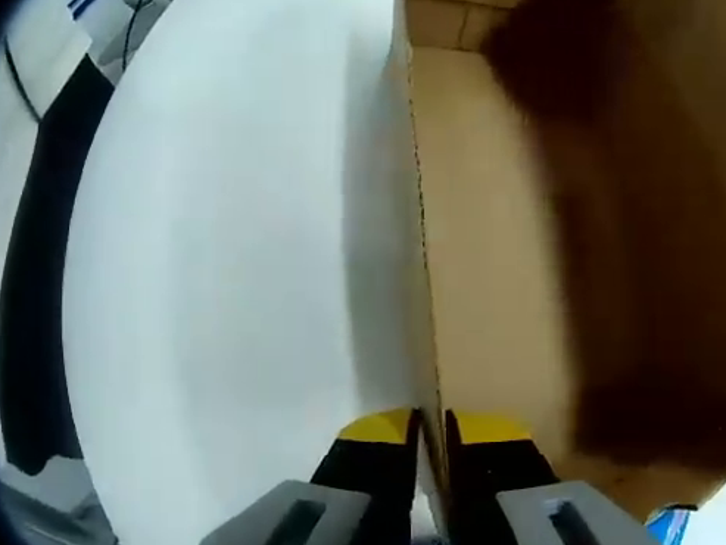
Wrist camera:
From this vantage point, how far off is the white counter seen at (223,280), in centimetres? 15.5 cm.
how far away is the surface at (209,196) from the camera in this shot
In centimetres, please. 16.6 cm.
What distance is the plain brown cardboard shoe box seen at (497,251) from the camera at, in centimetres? 14.7 cm.
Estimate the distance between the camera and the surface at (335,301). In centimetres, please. 14.9 cm.
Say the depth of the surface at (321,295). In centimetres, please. 15.0 cm.
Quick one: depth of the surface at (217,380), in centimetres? 14.4 cm.
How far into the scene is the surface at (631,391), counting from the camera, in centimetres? 12.7 cm.
